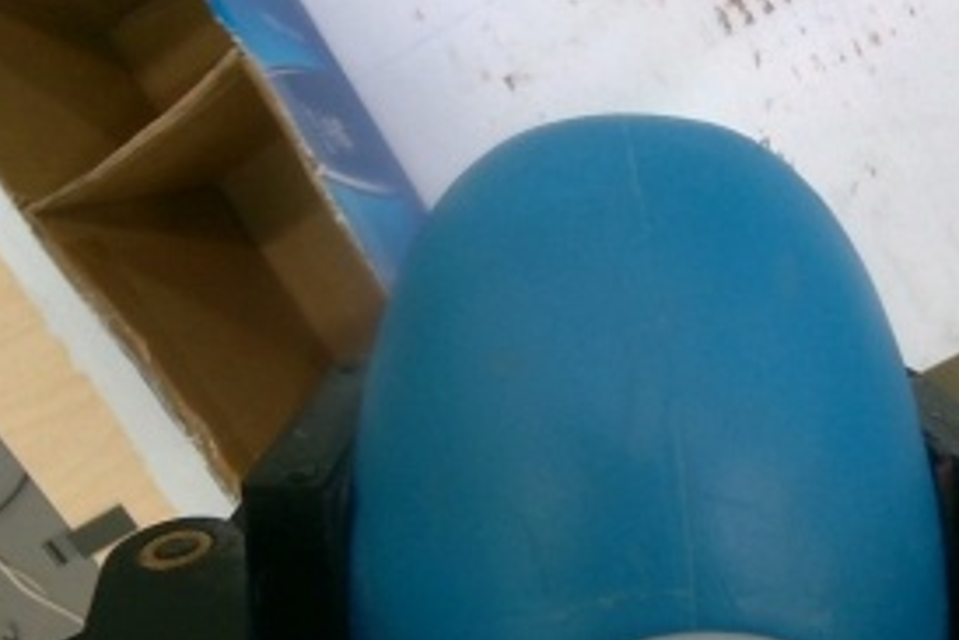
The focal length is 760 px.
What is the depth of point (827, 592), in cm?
6.5
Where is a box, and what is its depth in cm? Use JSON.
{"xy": [113, 103], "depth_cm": 37.4}
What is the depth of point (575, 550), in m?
0.07
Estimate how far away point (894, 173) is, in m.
0.42
